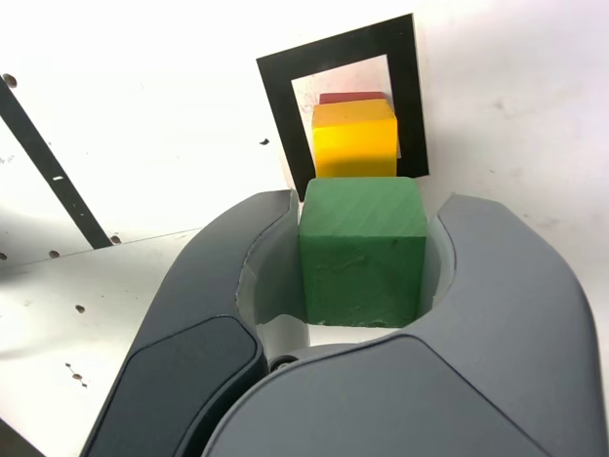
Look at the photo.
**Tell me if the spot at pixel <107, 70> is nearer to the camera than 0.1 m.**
no

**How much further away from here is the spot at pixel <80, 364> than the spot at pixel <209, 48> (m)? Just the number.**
0.18

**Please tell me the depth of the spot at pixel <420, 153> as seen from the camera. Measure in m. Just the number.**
0.27

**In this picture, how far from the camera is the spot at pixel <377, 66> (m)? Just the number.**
0.24

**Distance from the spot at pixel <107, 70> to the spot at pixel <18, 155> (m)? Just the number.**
0.11

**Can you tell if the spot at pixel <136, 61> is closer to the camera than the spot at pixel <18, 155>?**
yes

